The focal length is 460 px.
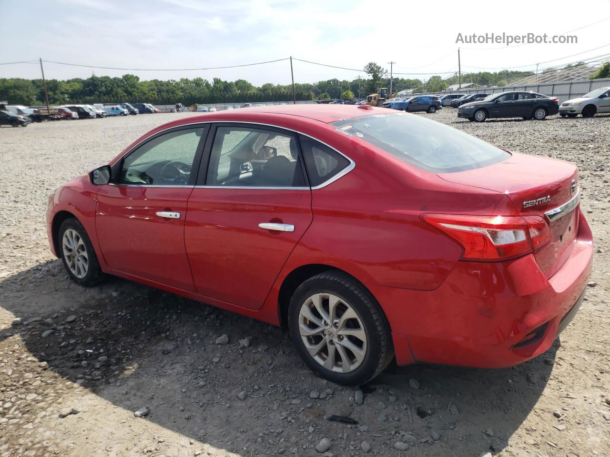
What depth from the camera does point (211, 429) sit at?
2676mm

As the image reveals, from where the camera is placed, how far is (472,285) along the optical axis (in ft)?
7.41

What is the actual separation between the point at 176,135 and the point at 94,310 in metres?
1.81

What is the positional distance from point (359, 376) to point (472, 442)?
705mm

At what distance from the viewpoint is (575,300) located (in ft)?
8.67

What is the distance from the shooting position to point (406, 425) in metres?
2.61

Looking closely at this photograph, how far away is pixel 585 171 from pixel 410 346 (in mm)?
7681

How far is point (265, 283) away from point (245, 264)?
191mm

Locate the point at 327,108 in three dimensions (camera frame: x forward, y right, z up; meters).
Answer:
(3.49, 0.17, 0.91)

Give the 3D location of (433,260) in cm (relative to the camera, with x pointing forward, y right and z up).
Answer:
(232, 65, -16)

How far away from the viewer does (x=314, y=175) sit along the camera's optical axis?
2865 millimetres

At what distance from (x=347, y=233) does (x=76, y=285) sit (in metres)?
3.40

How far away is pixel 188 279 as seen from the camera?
3564 millimetres

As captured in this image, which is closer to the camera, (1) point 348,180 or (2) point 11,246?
(1) point 348,180

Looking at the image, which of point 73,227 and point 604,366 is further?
point 73,227

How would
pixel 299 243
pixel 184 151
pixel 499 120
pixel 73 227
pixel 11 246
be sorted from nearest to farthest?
pixel 299 243 < pixel 184 151 < pixel 73 227 < pixel 11 246 < pixel 499 120

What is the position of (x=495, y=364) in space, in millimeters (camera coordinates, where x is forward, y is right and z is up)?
(2391, 991, -709)

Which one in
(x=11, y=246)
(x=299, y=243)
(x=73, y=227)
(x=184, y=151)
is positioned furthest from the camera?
(x=11, y=246)

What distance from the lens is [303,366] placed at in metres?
3.22

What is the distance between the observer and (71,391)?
309 centimetres

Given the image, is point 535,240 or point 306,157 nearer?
point 535,240

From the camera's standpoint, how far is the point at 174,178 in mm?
3689

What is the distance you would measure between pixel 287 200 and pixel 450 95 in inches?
2011
